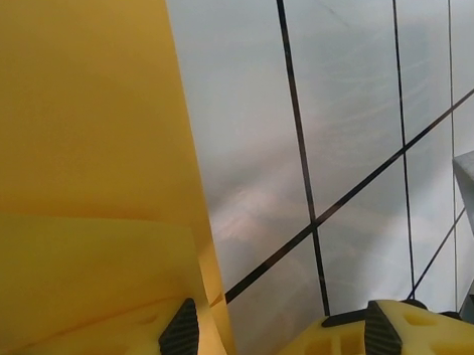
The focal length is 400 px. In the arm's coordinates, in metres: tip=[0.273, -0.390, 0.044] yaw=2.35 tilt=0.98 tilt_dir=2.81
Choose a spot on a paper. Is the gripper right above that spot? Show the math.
Paper: at (66, 110)
Spot straight below the gripper: (205, 291)
Error right in the picture ≈ -0.035 m
Error up in the picture ≈ 0.047 m
Picture right, in the arm's axes = (cos(yaw), sin(yaw)) = (cos(2.35), sin(2.35)) = (-0.703, 0.711)
Picture up, in the arm's axes = (-sin(yaw), cos(yaw)) = (-0.711, -0.703)
Move = error right * picture right + error up * picture up = -0.035 * (-0.703, 0.711) + 0.047 * (-0.711, -0.703) = (-0.009, -0.058) m
Target = tip + move = (0.273, -0.390) + (-0.009, -0.058) = (0.264, -0.448) m
Distance to move = sqrt((-0.009)^2 + (-0.058)^2) = 0.059 m
Lined up (within 0.02 m)? 0.059 >= 0.02, so no
